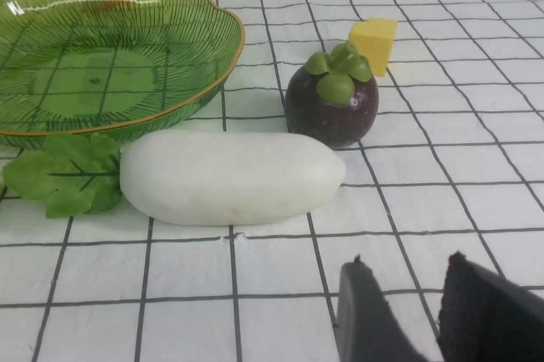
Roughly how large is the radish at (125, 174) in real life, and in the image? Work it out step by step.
Actual size ≈ 20.0 cm
Endpoints: (3, 170), (341, 183)
Apparent size = √((341 − 3)² + (183 − 170)²) = 338 px
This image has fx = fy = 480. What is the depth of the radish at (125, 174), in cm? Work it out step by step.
Depth = focal length × actual size ÷ apparent size = 480 × 20.0 ÷ 338 = 28.4 cm
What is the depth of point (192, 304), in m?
0.25
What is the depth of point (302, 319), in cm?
24.0
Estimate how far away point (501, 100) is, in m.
0.38
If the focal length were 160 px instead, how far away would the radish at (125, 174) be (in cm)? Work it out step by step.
Depth = focal length × actual size ÷ apparent size = 160 × 20.0 ÷ 338 = 9.5 cm
